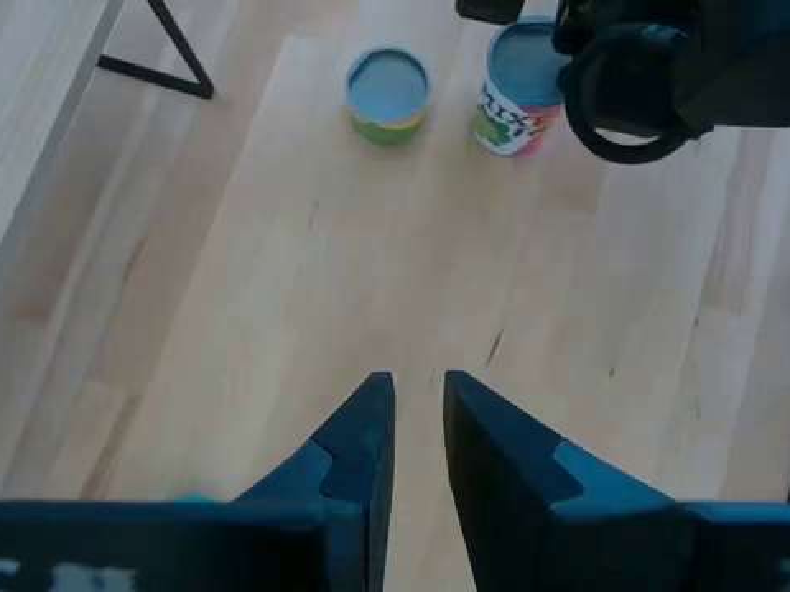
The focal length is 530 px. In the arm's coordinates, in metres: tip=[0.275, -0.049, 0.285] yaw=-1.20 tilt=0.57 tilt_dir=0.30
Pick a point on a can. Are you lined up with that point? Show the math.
Can: pixel (389, 89)
Going straight down, the gripper lands at: (361, 414)
Error right in the picture ≈ 0.020 m
Error up in the picture ≈ 0.243 m
Picture right, in the arm's axes = (cos(yaw), sin(yaw)) = (cos(-1.20), sin(-1.20)) = (0.362, -0.932)
Picture up, in the arm's axes = (-sin(yaw), cos(yaw)) = (0.932, 0.362)
Move = error right × picture right + error up × picture up = 0.020 × (0.362, -0.932) + 0.243 × (0.932, 0.362) = (0.234, 0.069) m
Target = tip + move = (0.275, -0.049) + (0.234, 0.069) = (0.509, 0.020) m
Length of the move = √(0.234² + 0.069²) = 0.244 m
Lined up (within 0.02 m)? 0.244 ≥ 0.02, so no
